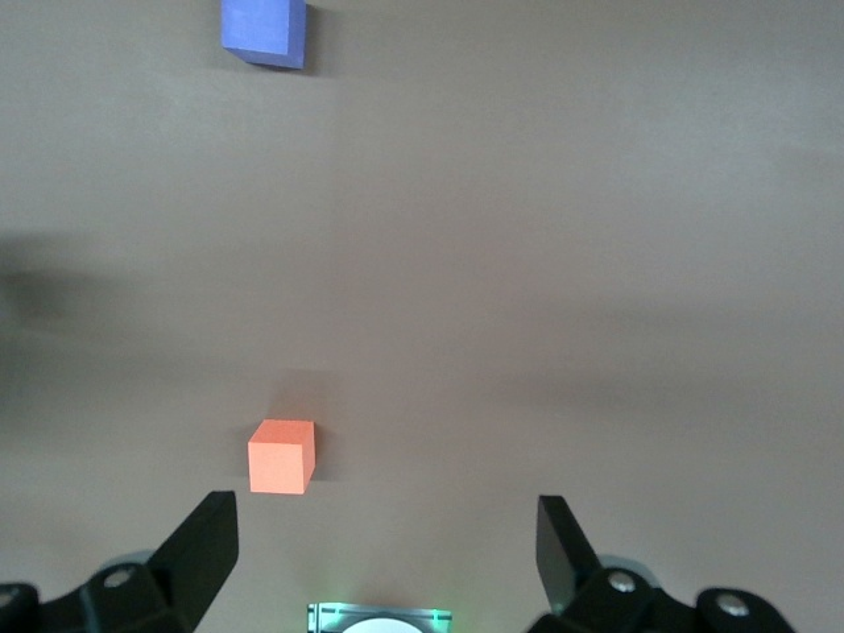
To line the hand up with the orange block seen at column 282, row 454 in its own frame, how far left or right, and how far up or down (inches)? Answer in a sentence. Move 6 in left and 5 in down.
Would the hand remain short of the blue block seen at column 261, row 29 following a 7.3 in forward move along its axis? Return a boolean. true
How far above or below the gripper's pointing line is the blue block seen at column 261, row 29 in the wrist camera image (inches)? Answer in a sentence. The blue block seen at column 261, row 29 is 11 in up.
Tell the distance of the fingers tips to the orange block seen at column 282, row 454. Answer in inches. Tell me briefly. Estimated at 17 in.
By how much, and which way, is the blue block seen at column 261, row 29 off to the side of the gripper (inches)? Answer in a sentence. It comes to 5 in left.
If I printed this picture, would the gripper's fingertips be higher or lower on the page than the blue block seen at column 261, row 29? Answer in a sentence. In the picture, the gripper's fingertips appear lower than the blue block seen at column 261, row 29.
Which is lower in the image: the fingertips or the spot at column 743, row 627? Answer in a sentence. In the image, the spot at column 743, row 627 appears lower than the fingertips.
